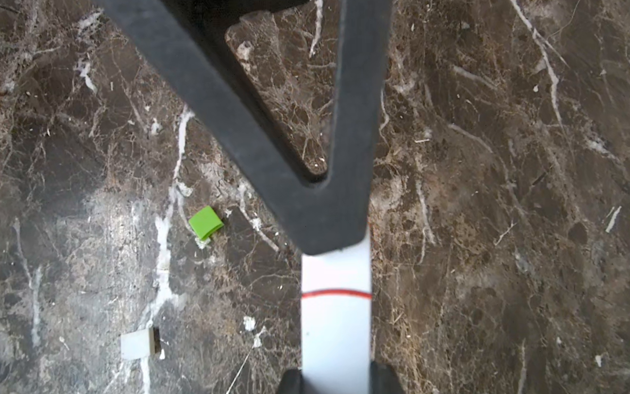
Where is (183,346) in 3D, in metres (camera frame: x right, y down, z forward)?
(-0.086, 0.092, 0.248)

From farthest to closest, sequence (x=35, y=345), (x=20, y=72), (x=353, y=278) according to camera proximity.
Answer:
(x=20, y=72), (x=35, y=345), (x=353, y=278)

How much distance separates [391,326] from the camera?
25.3cm

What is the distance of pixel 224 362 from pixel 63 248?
135 mm

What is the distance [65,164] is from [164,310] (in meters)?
0.126

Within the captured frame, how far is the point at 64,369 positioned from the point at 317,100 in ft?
0.801

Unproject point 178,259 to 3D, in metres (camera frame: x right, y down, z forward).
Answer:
(-0.095, 0.040, 0.261)

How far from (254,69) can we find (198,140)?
0.072 m

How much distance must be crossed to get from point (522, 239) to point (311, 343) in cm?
24.1

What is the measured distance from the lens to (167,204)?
270 millimetres

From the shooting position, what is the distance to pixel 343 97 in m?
0.072

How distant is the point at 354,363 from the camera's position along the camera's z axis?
0.304ft

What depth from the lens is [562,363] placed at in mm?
249

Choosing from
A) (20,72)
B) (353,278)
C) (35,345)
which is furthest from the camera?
(20,72)

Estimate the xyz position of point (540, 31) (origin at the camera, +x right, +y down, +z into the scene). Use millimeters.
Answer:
(213, -146, 316)

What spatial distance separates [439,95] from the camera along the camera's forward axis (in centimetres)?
29.8

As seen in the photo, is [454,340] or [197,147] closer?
[454,340]

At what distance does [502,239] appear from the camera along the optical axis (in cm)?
26.9

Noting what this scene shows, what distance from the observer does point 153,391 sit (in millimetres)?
241

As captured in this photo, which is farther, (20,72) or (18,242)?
(20,72)

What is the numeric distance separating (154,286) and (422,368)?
0.192 m

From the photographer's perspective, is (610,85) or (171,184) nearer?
(171,184)

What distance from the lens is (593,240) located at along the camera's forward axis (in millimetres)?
271
